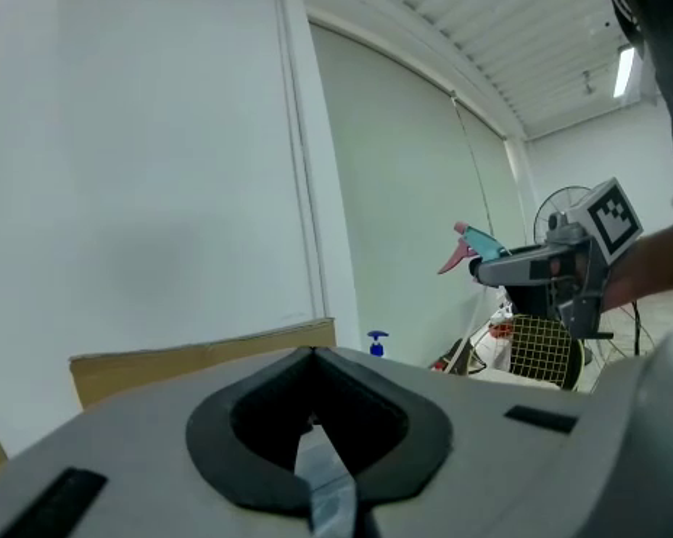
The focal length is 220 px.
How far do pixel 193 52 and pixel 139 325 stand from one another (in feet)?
2.60

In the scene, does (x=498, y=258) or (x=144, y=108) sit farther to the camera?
(x=144, y=108)

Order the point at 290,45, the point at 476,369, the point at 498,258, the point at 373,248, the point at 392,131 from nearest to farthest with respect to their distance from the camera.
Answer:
the point at 498,258
the point at 290,45
the point at 373,248
the point at 392,131
the point at 476,369

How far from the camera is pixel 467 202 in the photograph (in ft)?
5.36

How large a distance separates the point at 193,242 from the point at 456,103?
2753 mm

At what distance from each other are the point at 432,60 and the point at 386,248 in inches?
75.66

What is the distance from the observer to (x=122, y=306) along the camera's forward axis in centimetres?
34.1

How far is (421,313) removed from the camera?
1.18m

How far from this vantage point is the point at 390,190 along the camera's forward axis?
3.553 ft

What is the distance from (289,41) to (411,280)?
1.22 m

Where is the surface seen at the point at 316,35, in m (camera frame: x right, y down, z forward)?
(-0.072, -1.386, 0.874)

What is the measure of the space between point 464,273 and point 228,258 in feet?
5.17

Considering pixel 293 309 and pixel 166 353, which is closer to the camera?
pixel 166 353

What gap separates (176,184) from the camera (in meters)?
0.40

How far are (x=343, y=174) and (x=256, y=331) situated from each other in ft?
2.41

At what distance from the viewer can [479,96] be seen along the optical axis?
1.98m

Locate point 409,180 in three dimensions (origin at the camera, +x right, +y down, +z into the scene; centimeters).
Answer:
(43.5, -50.3, 118.7)

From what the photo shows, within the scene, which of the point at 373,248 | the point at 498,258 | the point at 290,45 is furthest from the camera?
the point at 373,248

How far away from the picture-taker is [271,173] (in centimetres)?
53.4

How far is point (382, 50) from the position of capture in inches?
46.06

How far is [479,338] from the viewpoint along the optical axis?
1.67m

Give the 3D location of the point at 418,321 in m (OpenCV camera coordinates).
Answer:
(0.441, 0.285, 1.165)
